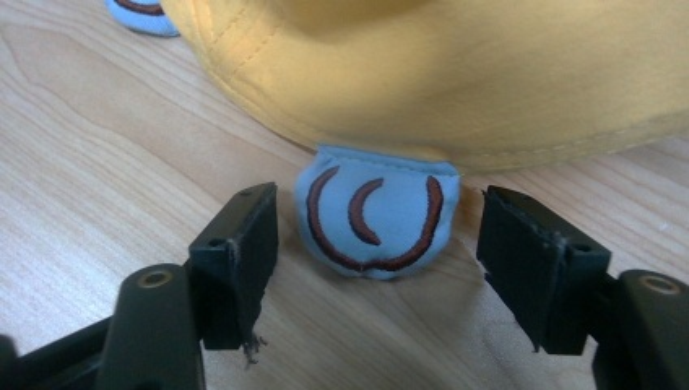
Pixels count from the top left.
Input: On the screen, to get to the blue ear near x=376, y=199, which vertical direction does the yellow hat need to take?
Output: down
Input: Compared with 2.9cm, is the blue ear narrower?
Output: nope
